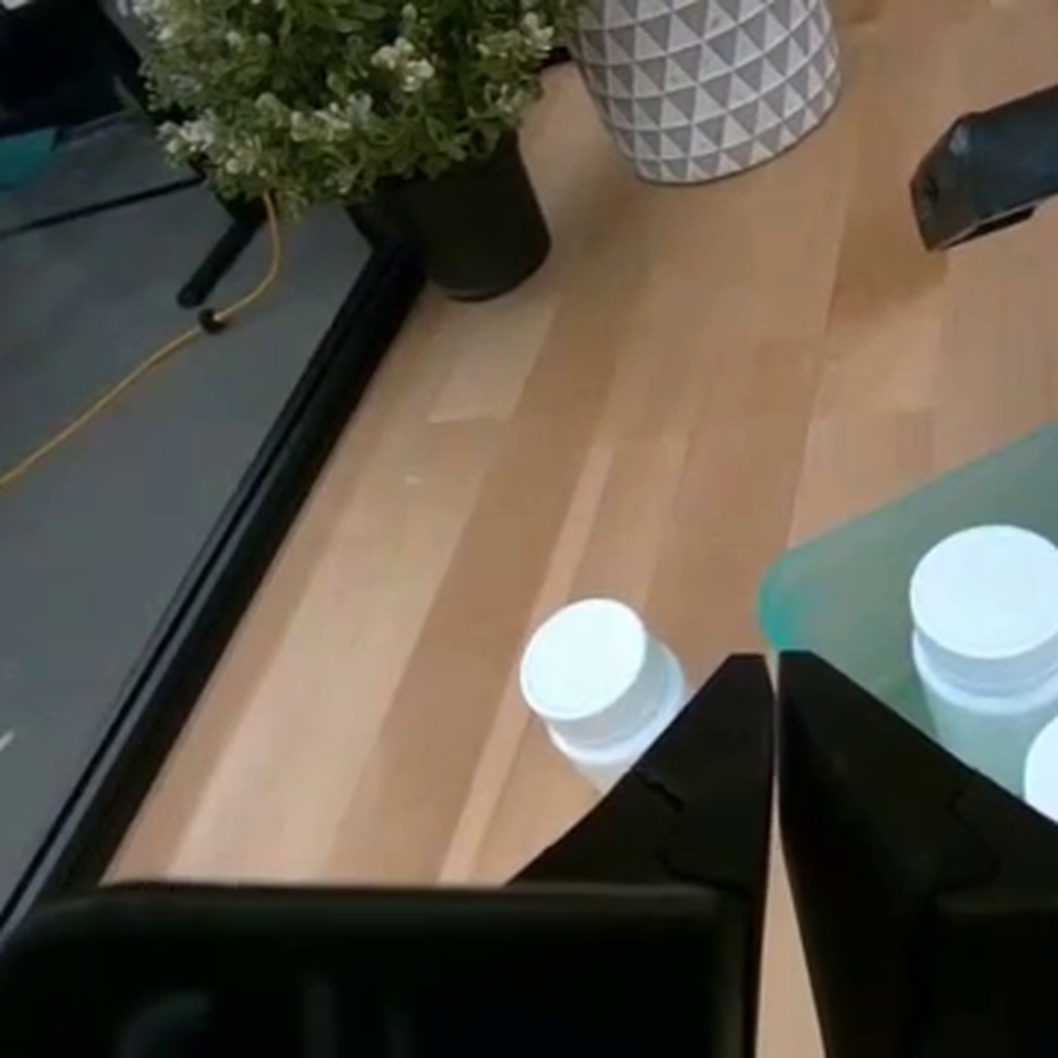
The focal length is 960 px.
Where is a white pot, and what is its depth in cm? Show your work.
Location: (709, 72)
Opposite edges: (592, 91), (836, 91)
Apparent span = 836 - 592 = 244 px
Actual span ~ 12.2 cm
Distance from the camera = focal length * actual span / apparent span = 960 * 12.2 / 244 = 48.0 cm
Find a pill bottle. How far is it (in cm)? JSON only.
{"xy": [997, 642], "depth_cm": 19.9}
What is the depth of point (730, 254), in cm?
44.3
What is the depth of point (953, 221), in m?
0.191
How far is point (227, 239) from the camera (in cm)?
280.4
